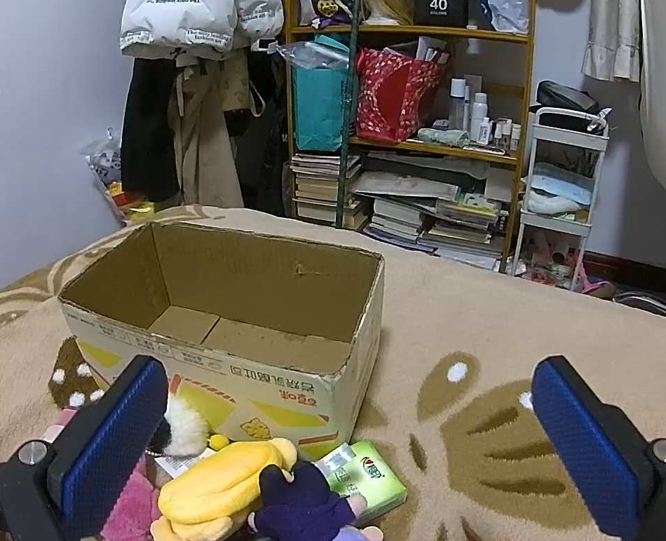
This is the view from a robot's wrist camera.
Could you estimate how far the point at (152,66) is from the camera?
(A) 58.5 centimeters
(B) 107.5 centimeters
(B)
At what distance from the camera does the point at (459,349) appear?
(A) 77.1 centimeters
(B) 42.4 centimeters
(B)
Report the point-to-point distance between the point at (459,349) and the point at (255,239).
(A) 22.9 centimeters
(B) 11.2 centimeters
(A)
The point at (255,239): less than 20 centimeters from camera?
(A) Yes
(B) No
(B)
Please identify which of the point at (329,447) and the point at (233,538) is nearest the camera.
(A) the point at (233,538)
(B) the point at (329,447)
(A)
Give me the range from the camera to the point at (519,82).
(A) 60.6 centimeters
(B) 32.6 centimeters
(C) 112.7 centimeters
(C)
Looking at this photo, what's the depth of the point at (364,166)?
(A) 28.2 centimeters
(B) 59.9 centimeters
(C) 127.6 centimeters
(C)
